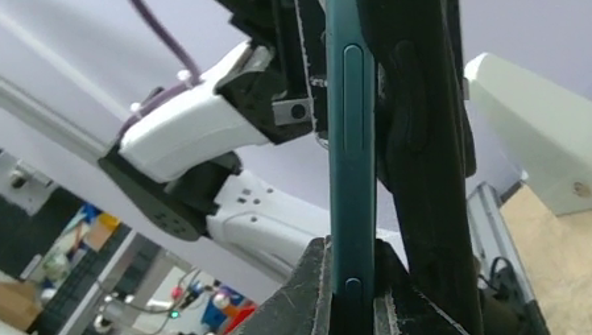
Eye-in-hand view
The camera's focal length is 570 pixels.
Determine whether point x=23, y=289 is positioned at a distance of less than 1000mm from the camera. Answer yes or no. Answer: no
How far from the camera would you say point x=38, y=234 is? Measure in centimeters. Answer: I'd say 119.7cm.
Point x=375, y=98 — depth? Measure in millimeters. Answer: I'd estimate 92mm.
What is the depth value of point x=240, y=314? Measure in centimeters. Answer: That's 144.2cm.
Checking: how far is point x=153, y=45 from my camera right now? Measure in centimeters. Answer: About 88.7cm.
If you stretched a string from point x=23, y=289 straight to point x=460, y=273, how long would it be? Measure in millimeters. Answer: Roughly 3331mm.
